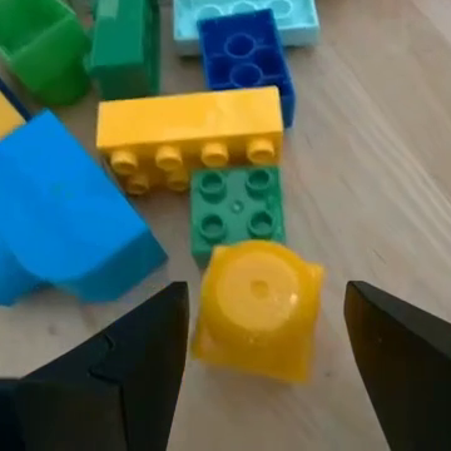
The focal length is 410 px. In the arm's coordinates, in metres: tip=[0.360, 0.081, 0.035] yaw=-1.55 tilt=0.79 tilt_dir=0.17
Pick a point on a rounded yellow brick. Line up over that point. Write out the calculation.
Rounded yellow brick: pixel (256, 307)
Going straight down, the gripper lands at: (266, 296)
Offset right in the image ≈ -0.002 m
Offset up in the image ≈ -0.006 m
Image right, in the arm's axes = (cos(yaw), sin(yaw)) = (cos(-1.55), sin(-1.55)) = (0.021, -1.000)
Image up, in the arm's axes = (-sin(yaw), cos(yaw)) = (1.000, 0.021)
Move = offset right * image right + offset up * image up = -0.002 * (0.021, -1.000) + (-0.006) * (1.000, 0.021) = (-0.006, 0.002) m
Target = tip + move = (0.360, 0.081) + (-0.006, 0.002) = (0.354, 0.083) m
Length of the move = sqrt((-0.006)^2 + 0.002^2) = 0.006 m
Already lined up (within 0.02 m)? 0.006 < 0.02, so yes
